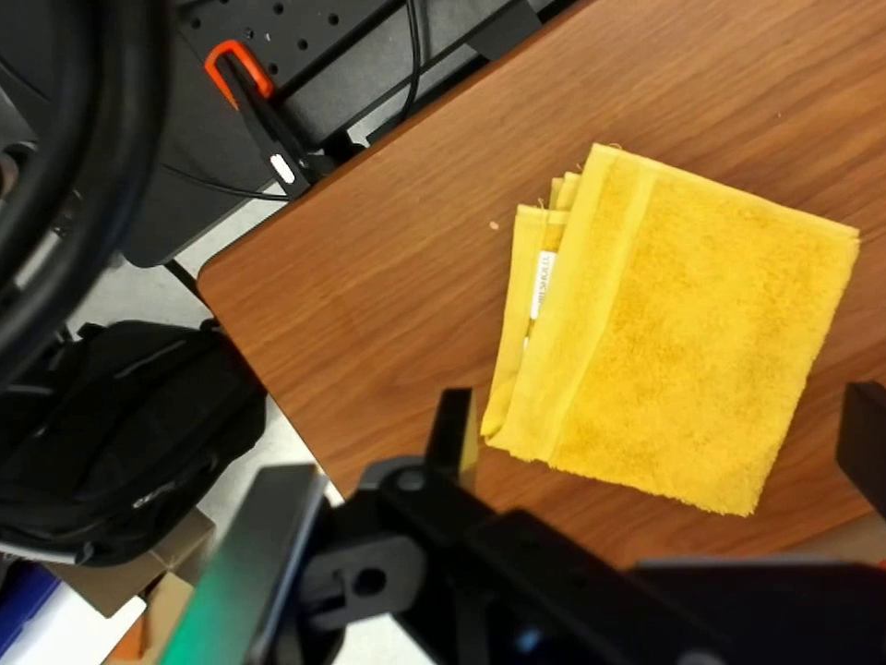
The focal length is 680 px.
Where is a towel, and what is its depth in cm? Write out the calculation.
Position in the image: (683, 324)
Edge pixels: (603, 481), (705, 179)
Size in pixels = sqrt((705 - 603)**2 + (481 - 179)**2) = 319 px
Physical size ~ 18.9 cm
Distance from the camera = focal length * physical size / size in pixels = 680 * 18.9 / 319 = 40.3 cm
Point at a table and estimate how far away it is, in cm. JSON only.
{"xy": [369, 305], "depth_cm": 43.2}
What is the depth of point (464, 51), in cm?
42.7
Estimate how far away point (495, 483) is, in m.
0.457
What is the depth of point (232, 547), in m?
0.097
